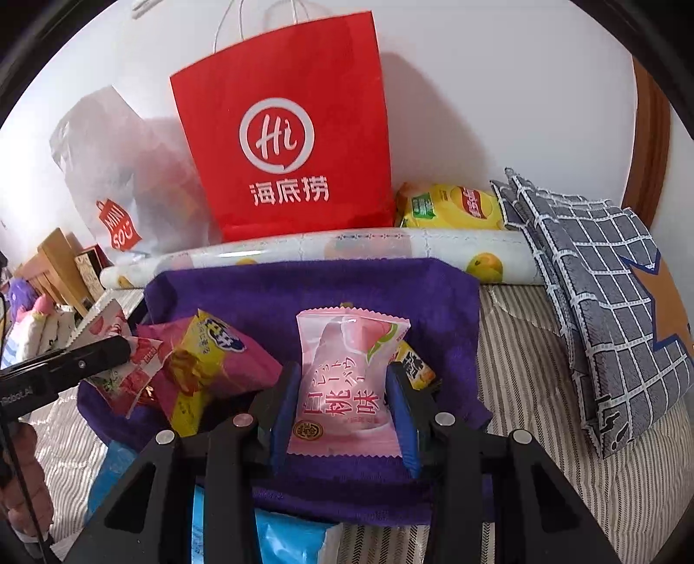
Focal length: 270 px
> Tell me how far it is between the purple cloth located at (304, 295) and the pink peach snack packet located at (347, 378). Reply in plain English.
The distance of the purple cloth located at (304, 295) from the pink peach snack packet located at (347, 378) is about 16.1cm.
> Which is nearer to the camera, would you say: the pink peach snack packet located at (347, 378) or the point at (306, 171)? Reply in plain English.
Between the pink peach snack packet located at (347, 378) and the point at (306, 171), the one closer to the camera is the pink peach snack packet located at (347, 378).
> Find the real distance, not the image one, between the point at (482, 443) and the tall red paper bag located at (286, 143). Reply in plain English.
The actual distance between the point at (482, 443) and the tall red paper bag located at (286, 143) is close to 27.9cm.
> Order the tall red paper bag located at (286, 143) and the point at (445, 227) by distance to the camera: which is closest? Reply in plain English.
The tall red paper bag located at (286, 143) and the point at (445, 227) differ in depth, and the closer of them is the tall red paper bag located at (286, 143).
